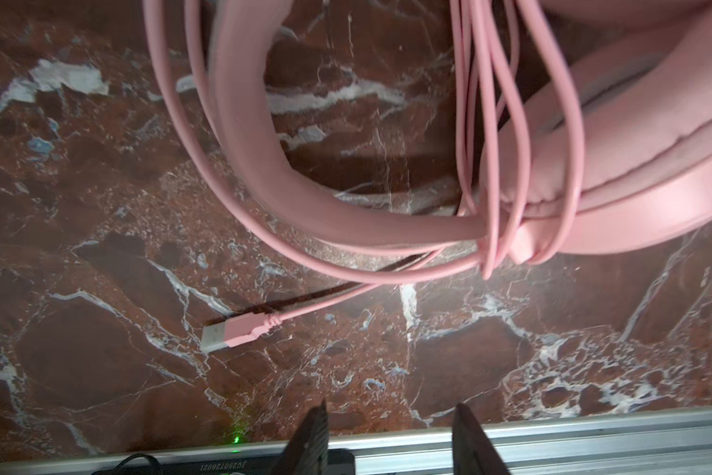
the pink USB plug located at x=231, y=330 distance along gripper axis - 9.3 centimetres.
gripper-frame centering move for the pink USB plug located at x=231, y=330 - Left: 9.2 centimetres, then down: 4.6 centimetres.
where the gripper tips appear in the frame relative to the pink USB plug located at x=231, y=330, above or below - Below.
